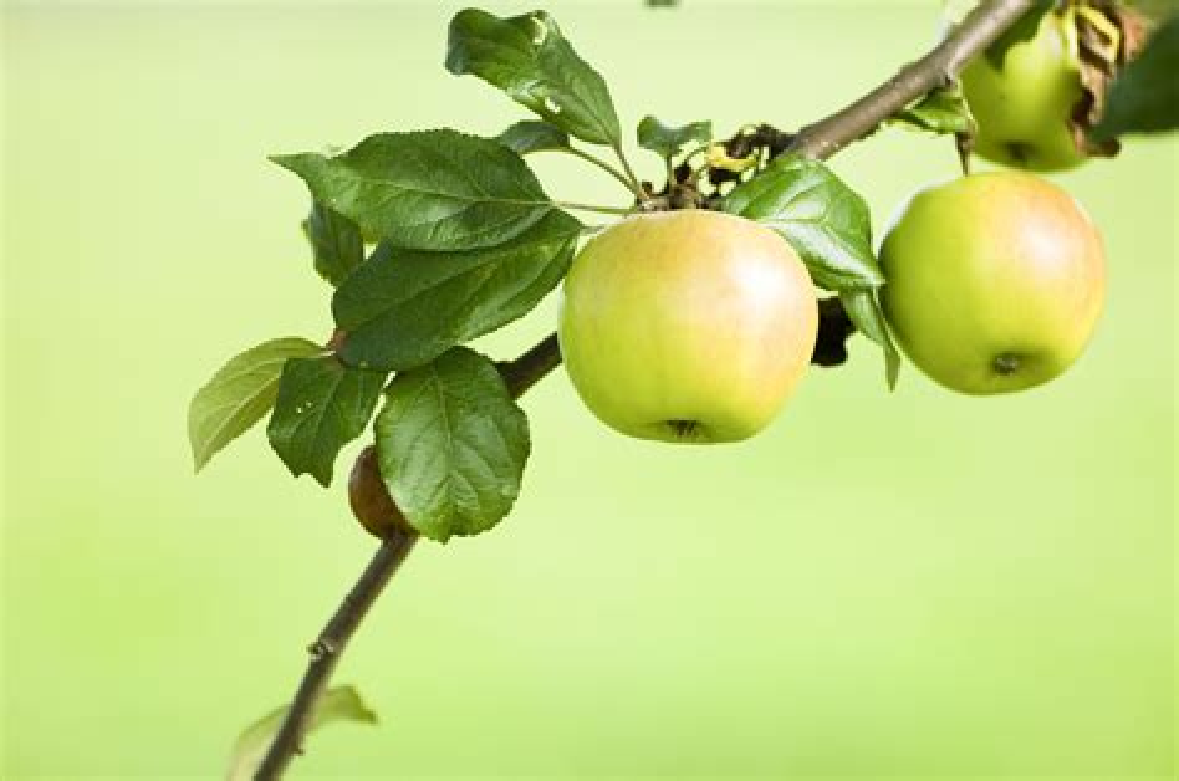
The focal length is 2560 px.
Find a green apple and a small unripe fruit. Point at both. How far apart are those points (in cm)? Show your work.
Green apple: at (687, 327), depth ≈ 67.9 cm
Small unripe fruit: at (993, 282), depth ≈ 76.3 cm
Gap across the image ≈ 9.6 cm
Depth gap = 76.3 - 67.9 = 8.4 cm
Distance = sqrt(gap across the image^2 + depth gap^2) = sqrt(9.6^2 + 8.4^2) = 12.8 cm
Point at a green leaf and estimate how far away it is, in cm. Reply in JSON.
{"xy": [426, 190], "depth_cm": 68.2}
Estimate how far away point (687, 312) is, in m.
0.679
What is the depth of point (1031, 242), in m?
0.766
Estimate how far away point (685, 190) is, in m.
0.704
